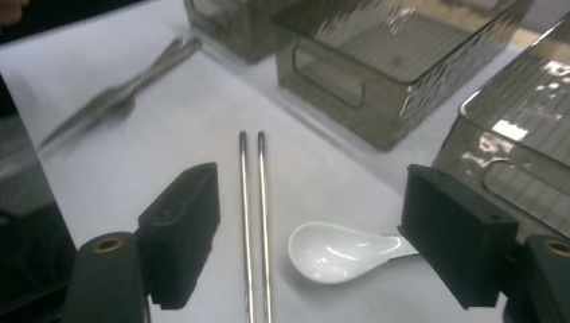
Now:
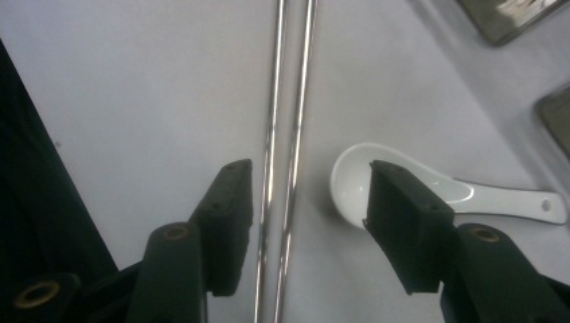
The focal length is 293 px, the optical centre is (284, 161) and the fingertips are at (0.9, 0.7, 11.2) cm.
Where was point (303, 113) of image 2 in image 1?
[266, 216]
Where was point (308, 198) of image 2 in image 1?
[280, 274]
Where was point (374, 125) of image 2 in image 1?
[318, 214]
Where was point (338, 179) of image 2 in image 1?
[294, 250]
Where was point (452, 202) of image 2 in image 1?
[383, 252]
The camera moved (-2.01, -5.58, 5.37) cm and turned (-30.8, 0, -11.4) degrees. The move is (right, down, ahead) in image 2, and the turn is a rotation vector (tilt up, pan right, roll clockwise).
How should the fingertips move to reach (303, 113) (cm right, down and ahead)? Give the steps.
Same point in image 1: (266, 216)
Lens distortion: small
Corrected for the turn = (266, 216) rotated by (30.8, 0, 11.4) degrees = (271, 49)
Disparity in y = 49 - 113 = -64 px
Pixels from centre = 49 - 161 = -112 px
Depth = (focal length * move down - pixels from centre * move ahead) / disparity = (293 * (-5.58) - (-112) * 5.37) / (-64) = (-1634.94 - (-601.44)) / (-64) = -1033.5 / (-64) = 16.1 cm
Right of the camera = (x - centre x) * depth / focal length = (303 - 284) * 16.1 / 293 = 1.0 cm
Down from the camera = (y - centre y) * depth / focal length = (113 - 161) * 16.1 / 293 = -2.6 cm
From the fingertips = (right, down, depth) - fingertips = (1.0, -2.6, 16.1) - (0.9, 0.7, 11.2) = (0.1, -3.3, 4.9) cm
Between the fingers? no
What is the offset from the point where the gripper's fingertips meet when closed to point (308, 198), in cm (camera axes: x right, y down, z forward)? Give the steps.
Same point in image 1: (280, 274)
Lens distortion: small
Corrected for the turn = (280, 274) rotated by (30.8, 0, 11.4) degrees = (275, 109)
Disparity in y = 109 - 198 = -89 px
Pixels from centre = 109 - 161 = -52 px
Depth = (focal length * move down - pixels from centre * move ahead) / disparity = (293 * (-5.58) - (-52) * 5.37) / (-89) = (-1634.94 - (-279.24)) / (-89) = -1355.7 / (-89) = 15.2 cm
Right of the camera = (x - centre x) * depth / focal length = (308 - 284) * 15.2 / 293 = 1.2 cm
Down from the camera = (y - centre y) * depth / focal length = (198 - 161) * 15.2 / 293 = 1.9 cm
From the fingertips = (right, down, depth) - fingertips = (1.2, 1.9, 15.2) - (0.9, 0.7, 11.2) = (0.3, 1.2, 4.0) cm
Between the fingers? no
